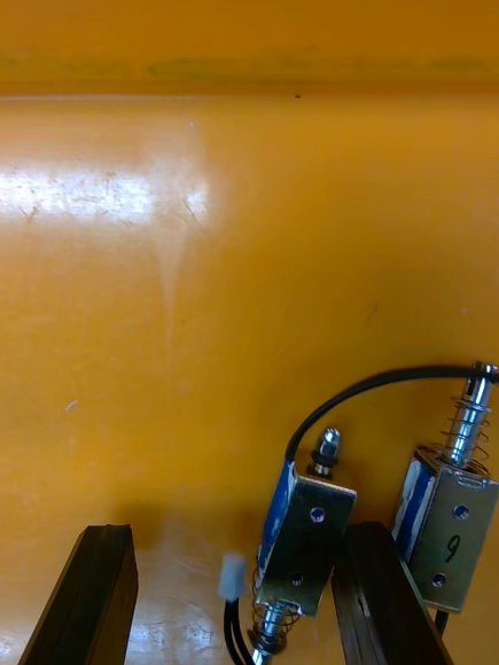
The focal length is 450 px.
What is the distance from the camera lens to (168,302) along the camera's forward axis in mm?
102

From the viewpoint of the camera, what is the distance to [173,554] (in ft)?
0.366

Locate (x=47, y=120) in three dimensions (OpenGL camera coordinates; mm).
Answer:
(-44, 46, -95)

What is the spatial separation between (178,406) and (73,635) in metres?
0.047

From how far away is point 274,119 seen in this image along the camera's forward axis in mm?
96

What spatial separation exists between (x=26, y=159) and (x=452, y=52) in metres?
0.089

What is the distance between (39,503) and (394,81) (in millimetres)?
125

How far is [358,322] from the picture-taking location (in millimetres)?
103

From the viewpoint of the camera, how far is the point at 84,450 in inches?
4.21

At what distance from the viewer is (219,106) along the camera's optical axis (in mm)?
95

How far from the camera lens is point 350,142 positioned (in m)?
0.097

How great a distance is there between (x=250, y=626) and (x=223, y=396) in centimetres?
6.1

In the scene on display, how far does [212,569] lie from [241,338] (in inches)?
2.32

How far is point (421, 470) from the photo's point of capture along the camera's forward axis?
10.0 centimetres

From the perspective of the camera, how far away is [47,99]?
9.4cm

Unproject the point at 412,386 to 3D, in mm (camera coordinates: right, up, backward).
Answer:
(38, -13, -106)

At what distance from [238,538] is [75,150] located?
0.098 metres

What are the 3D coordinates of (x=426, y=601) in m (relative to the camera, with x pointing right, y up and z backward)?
(0.038, -0.058, -0.097)

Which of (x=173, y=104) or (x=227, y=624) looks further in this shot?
(x=227, y=624)
